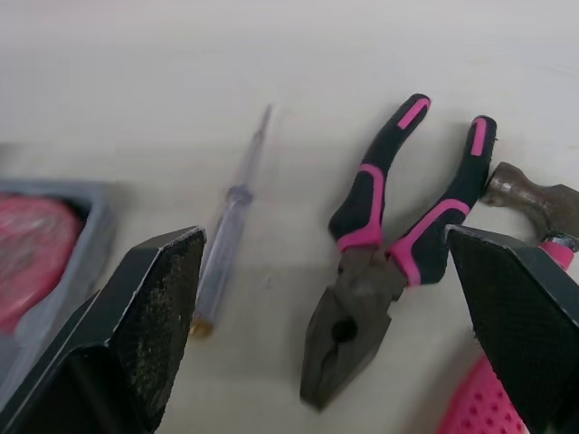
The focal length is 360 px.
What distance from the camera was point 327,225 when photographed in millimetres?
168

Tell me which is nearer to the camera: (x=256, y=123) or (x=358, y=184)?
(x=358, y=184)

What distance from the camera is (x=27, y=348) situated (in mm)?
126

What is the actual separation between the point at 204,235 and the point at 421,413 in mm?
94

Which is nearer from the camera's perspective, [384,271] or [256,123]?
[384,271]

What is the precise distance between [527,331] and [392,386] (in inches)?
2.73

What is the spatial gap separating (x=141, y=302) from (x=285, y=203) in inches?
4.65

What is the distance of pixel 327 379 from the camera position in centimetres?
11.9

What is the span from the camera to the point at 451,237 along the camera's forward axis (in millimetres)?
98

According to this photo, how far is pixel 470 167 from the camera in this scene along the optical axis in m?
0.161

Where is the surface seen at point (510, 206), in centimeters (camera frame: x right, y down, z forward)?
(10.0, -0.5, 16.0)

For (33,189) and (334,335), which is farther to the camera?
(33,189)

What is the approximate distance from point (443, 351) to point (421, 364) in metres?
0.010

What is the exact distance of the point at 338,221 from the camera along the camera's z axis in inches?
6.01

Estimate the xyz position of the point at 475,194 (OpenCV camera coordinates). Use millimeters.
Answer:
(81, -10, 155)

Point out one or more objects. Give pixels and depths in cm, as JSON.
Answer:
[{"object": "hammer", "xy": [535, 207], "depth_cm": 15.4}, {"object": "slim screwdriver", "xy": [228, 236], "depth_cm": 16.6}]

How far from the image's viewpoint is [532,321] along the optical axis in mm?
65

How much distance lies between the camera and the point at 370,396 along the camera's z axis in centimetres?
12.3
